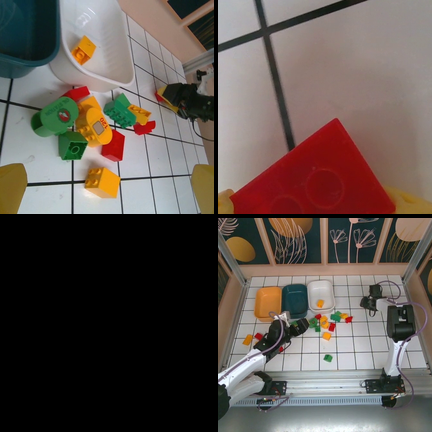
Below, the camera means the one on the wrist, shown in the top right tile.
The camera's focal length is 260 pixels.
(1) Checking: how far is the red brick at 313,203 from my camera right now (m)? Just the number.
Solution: 0.068
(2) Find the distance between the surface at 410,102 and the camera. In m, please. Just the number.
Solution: 0.103
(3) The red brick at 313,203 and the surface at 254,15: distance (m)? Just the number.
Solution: 0.090
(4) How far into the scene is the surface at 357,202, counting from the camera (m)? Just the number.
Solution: 0.069
